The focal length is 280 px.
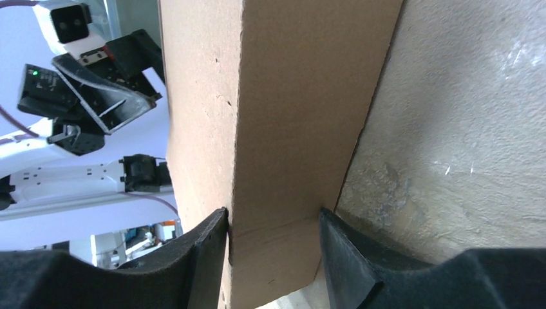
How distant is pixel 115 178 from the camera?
24.91 inches

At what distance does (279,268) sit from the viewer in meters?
0.160

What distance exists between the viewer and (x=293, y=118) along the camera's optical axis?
0.107 meters

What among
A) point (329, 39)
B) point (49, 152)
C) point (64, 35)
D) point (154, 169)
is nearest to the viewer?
point (329, 39)

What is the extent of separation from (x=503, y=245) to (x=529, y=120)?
0.037 m

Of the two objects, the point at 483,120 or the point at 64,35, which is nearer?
the point at 483,120

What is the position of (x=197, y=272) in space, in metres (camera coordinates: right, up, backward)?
(-0.026, -0.037, -0.088)

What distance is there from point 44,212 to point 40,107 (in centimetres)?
58.5

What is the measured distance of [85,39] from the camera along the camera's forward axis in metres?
0.364

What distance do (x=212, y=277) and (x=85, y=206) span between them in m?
0.905

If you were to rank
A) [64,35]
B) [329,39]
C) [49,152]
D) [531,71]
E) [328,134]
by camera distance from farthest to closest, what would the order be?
[49,152]
[64,35]
[328,134]
[329,39]
[531,71]

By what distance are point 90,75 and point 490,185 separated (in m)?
0.386

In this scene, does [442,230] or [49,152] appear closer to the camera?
[442,230]

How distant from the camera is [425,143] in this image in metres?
0.101

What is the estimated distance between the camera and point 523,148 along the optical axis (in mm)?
75

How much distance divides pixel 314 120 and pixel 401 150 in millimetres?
36

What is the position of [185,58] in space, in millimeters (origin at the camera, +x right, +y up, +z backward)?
(-63, 68, -190)

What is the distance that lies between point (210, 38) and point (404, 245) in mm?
121

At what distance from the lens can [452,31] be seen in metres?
0.088

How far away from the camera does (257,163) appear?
0.366 ft

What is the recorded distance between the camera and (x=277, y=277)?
165mm

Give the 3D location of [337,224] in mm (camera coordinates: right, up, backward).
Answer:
(25, -28, -116)

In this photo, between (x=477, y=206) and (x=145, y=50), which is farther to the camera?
(x=145, y=50)
